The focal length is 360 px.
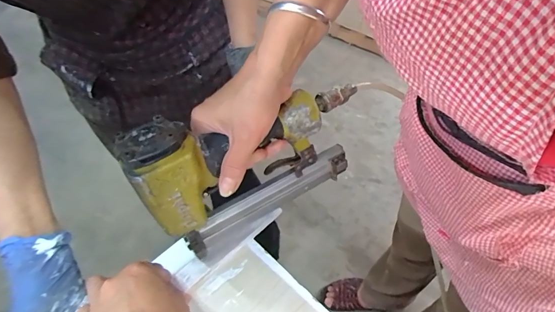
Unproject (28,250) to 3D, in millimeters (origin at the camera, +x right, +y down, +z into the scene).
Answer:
(-246, 94, 352)

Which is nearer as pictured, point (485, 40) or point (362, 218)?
point (485, 40)

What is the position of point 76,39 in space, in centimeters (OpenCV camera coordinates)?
(-28.0, -16.2, 49.9)

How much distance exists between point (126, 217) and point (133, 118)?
80.3cm

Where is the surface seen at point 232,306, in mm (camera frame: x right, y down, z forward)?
(-50, 168, 397)

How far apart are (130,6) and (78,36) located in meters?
0.13

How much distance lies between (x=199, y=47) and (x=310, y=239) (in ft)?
2.66

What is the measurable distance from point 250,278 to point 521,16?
371 millimetres

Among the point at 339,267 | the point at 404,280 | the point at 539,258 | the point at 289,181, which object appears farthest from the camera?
the point at 339,267

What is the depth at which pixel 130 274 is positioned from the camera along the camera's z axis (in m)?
0.31

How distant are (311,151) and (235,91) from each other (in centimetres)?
12.8

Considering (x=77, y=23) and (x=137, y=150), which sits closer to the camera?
(x=137, y=150)

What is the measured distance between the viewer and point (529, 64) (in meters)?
0.12

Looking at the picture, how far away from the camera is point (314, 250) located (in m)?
1.18

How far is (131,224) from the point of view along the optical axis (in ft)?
4.25

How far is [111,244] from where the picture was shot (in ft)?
3.98

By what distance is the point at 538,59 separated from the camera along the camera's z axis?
0.386 feet

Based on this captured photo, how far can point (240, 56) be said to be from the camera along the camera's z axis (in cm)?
51.0

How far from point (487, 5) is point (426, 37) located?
0.129 ft

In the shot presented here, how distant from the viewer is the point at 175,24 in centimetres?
53.6

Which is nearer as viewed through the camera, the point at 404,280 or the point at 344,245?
the point at 404,280

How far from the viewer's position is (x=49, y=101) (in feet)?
4.97

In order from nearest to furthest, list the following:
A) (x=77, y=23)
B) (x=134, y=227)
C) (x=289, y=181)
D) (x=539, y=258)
(x=539, y=258) < (x=289, y=181) < (x=77, y=23) < (x=134, y=227)
